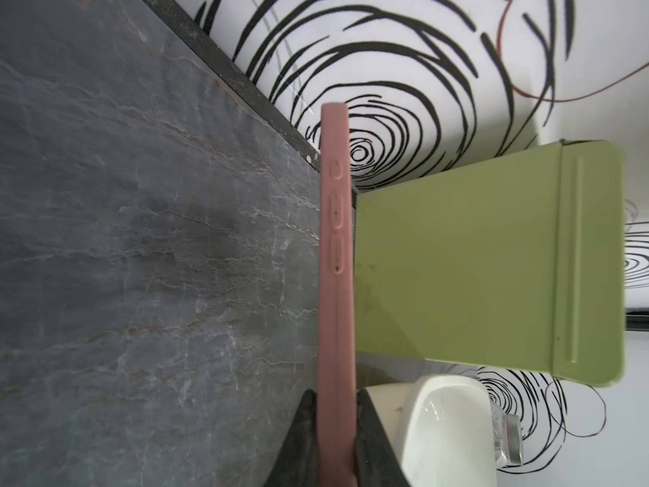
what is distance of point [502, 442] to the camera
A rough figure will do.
roughly 44 centimetres
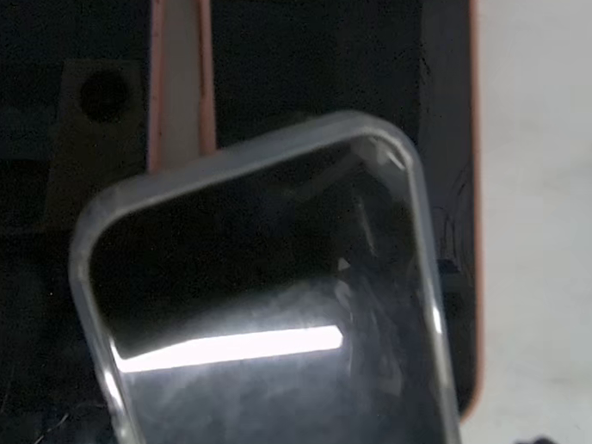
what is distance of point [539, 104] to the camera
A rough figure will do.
roughly 17 centimetres
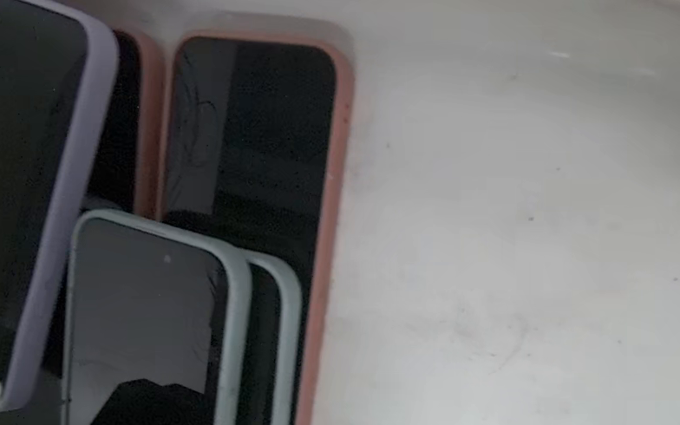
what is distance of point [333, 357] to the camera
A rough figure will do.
roughly 21 centimetres
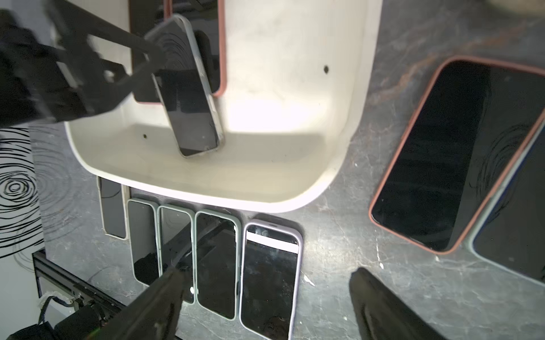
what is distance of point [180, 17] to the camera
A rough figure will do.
roughly 23 centimetres
